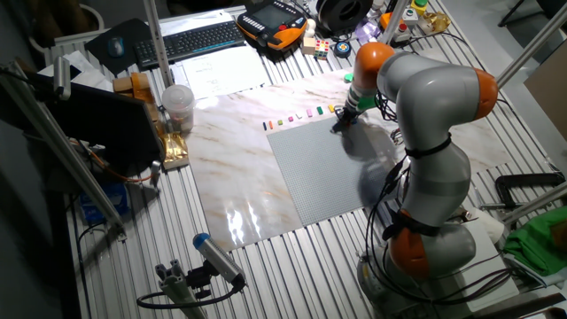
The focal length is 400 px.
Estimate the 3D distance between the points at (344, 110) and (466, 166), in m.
0.645
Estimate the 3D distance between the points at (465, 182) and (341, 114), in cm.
65.3
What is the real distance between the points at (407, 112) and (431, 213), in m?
0.248
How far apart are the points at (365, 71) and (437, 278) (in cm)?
60.9
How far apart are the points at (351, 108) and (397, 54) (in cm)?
40.5
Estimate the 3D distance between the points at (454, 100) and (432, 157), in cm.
13.2
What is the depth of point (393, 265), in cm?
98.9
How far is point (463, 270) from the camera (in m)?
0.986
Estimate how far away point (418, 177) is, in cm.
93.6
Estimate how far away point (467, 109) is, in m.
0.844
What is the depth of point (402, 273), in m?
0.981
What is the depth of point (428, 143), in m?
0.874
